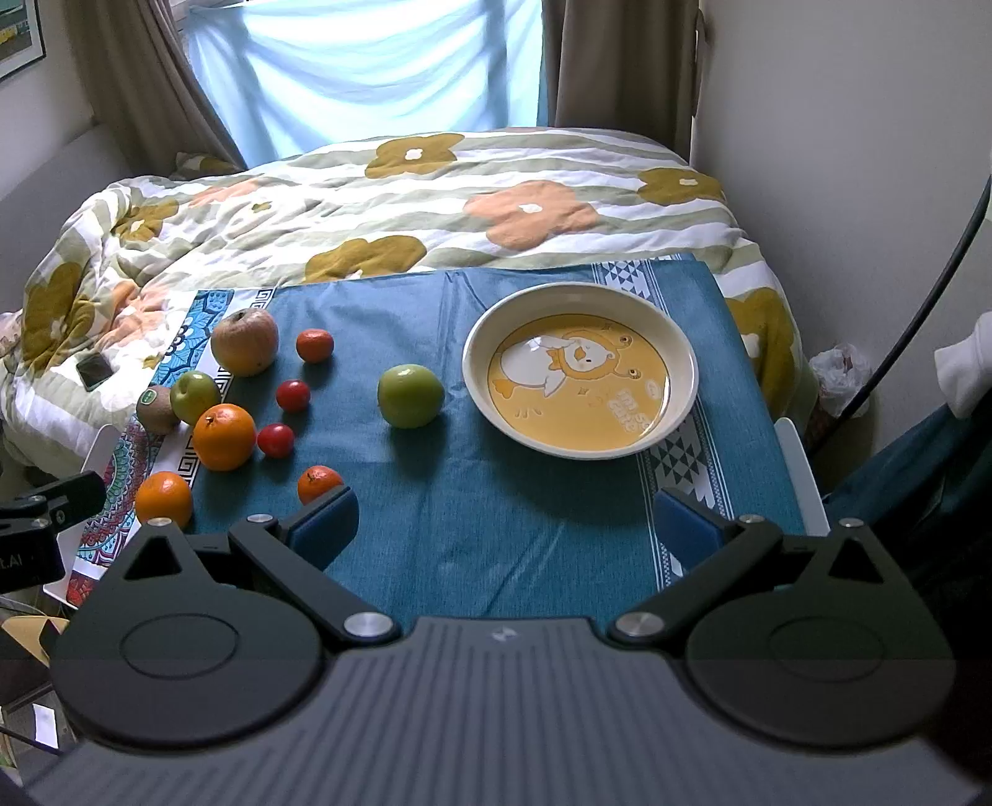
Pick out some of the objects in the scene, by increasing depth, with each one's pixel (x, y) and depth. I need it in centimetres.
1. orange fruit: [163, 494], 29.3 cm
2. orange fruit: [316, 480], 31.8 cm
3. blue tablecloth: [459, 518], 32.6 cm
4. orange fruit: [224, 436], 33.1 cm
5. small red tomato: [276, 441], 35.3 cm
6. green apple: [410, 395], 35.4 cm
7. green apple: [194, 392], 36.1 cm
8. brown kiwi: [154, 412], 36.2 cm
9. small red tomato: [292, 396], 38.5 cm
10. pale red apple: [245, 343], 39.4 cm
11. yellow cartoon basin: [583, 371], 40.8 cm
12. small red tomato: [313, 345], 42.0 cm
13. white plastic bag: [841, 371], 73.5 cm
14. floral striped blanket: [113, 297], 81.6 cm
15. brown curtain: [628, 66], 122.1 cm

